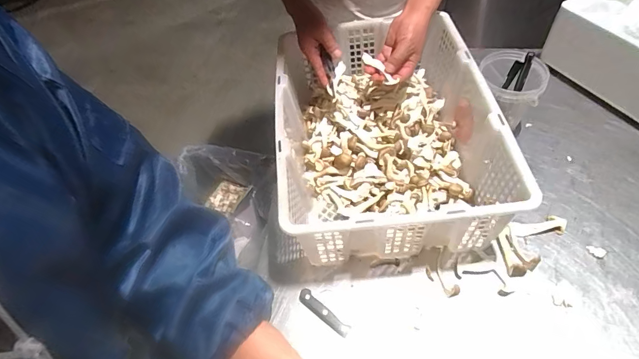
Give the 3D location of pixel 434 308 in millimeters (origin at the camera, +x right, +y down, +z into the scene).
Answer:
(177, 198, 591)

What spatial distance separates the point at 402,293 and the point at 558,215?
312 mm

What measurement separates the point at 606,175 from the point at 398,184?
1.321 feet

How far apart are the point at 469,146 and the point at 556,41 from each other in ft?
1.22

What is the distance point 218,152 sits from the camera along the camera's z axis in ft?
3.74

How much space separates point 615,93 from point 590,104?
0.158ft

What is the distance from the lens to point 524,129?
0.79 m

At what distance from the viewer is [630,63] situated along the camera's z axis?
2.509 feet

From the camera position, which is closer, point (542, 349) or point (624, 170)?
point (542, 349)

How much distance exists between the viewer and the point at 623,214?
26.32 inches

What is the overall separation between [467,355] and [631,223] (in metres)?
0.39

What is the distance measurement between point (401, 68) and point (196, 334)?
0.59 metres

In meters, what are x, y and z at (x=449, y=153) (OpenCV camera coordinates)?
(0.252, -0.051, 0.736)

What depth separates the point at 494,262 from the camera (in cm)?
61.7

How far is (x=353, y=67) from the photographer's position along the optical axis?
873 mm

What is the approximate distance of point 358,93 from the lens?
81.4 centimetres

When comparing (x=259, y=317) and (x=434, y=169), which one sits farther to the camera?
(x=434, y=169)

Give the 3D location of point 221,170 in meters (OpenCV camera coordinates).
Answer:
(-0.304, -0.030, 1.160)

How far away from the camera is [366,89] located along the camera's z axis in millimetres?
814

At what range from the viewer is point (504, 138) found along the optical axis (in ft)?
1.88

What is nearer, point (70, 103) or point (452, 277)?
point (70, 103)

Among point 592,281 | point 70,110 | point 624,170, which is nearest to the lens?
point 70,110

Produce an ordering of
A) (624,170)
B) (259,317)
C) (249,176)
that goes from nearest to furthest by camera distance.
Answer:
(259,317), (624,170), (249,176)
